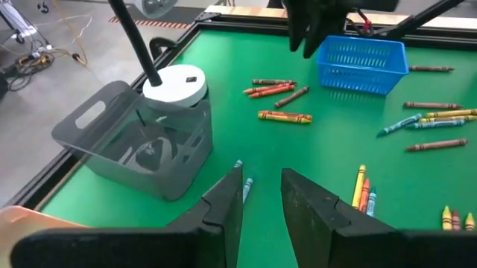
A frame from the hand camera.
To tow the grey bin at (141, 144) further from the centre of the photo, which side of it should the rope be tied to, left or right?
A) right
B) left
B)
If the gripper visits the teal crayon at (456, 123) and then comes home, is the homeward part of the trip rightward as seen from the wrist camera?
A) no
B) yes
A)
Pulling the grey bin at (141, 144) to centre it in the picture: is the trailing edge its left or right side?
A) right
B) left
B)
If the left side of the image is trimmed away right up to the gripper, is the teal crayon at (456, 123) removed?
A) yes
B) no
B)
